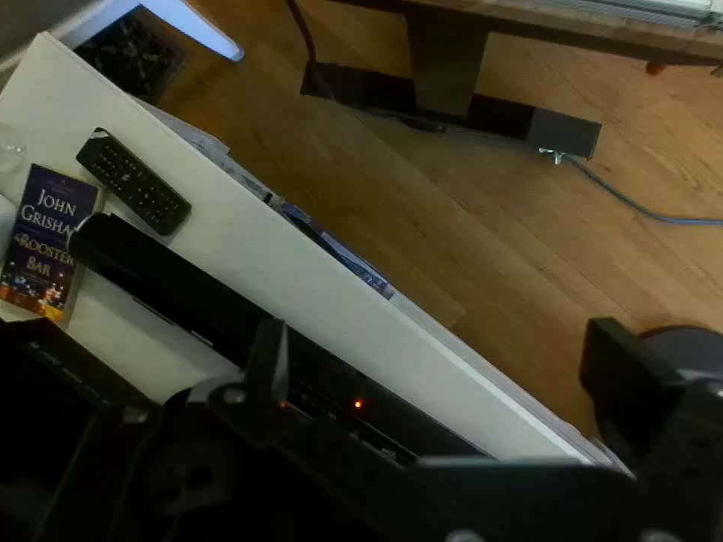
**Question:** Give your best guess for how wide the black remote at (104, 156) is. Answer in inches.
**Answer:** Best guess: 2.2 inches.

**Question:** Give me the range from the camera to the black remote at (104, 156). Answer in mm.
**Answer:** The depth is 726 millimetres.

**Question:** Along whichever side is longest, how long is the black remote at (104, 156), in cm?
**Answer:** Roughly 16.7 centimetres at its longest.

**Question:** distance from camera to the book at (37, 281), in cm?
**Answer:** Estimated at 75.5 centimetres.

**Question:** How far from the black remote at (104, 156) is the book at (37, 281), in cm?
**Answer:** That's roughly 19.6 centimetres.

